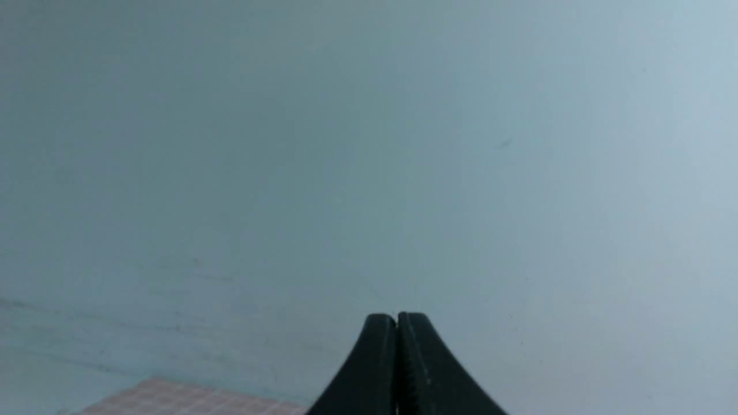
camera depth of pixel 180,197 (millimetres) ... 482
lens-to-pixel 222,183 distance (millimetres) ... 476
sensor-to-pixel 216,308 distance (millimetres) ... 492
